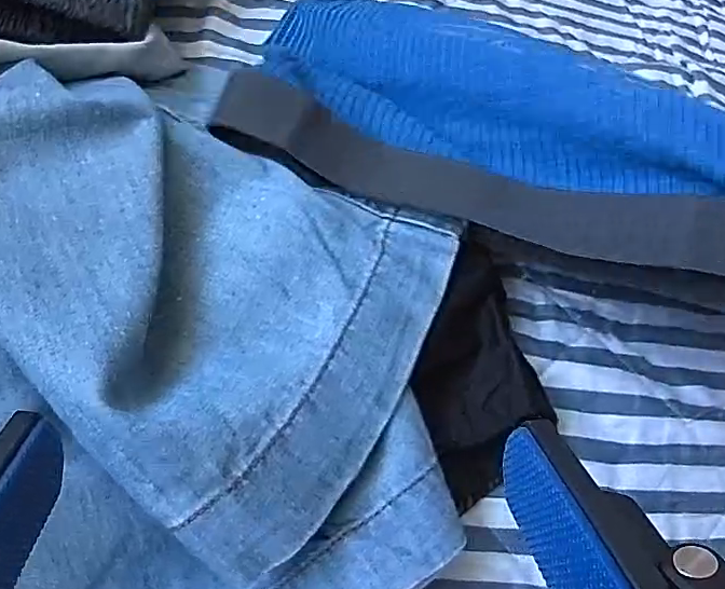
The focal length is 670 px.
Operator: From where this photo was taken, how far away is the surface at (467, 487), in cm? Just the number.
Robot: 24.3
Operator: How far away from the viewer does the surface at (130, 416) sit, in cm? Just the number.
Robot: 17.1
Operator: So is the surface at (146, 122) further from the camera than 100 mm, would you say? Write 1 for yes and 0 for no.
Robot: 1
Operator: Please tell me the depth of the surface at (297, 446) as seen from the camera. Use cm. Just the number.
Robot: 19.4
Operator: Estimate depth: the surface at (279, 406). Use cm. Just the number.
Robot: 19.7
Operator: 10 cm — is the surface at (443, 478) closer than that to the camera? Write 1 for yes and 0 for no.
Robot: 0
